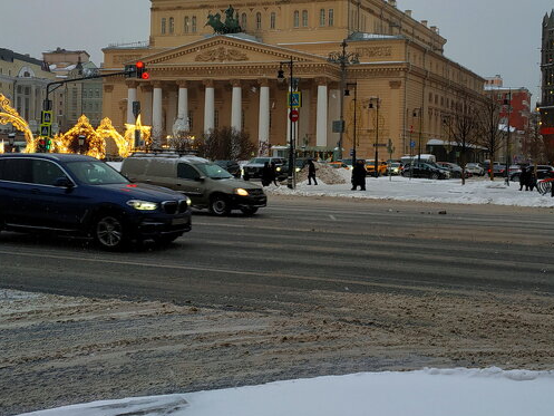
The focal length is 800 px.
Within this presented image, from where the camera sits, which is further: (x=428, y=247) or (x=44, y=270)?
(x=428, y=247)

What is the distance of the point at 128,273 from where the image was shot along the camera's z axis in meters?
11.3

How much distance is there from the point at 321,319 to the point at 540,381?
3068mm

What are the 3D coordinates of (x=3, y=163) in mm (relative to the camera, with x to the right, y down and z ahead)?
(-5034, -831, 14842)

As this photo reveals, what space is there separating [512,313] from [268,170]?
108 ft

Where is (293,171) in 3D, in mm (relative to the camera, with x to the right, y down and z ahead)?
(906, -2004, 43230)

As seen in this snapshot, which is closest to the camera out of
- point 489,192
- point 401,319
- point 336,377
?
point 336,377

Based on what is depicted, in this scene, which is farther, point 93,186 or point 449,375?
point 93,186

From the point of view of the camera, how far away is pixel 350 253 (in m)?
13.9

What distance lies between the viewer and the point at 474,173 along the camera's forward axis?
73578mm

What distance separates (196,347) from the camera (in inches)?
274

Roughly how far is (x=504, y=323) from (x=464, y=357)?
1644 millimetres

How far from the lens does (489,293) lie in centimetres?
989

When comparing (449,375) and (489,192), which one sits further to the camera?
(489,192)

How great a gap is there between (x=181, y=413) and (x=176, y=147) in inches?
2979

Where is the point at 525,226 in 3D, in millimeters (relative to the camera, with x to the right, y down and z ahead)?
(6493, 485, 20933)

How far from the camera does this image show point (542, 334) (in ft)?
24.8

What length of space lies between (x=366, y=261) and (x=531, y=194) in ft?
87.4

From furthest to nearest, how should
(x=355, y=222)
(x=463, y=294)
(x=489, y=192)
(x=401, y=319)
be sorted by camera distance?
(x=489, y=192) → (x=355, y=222) → (x=463, y=294) → (x=401, y=319)

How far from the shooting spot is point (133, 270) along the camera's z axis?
38.1 feet

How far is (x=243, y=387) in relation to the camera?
5502 millimetres

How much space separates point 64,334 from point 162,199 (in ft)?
22.2

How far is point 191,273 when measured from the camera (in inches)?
446
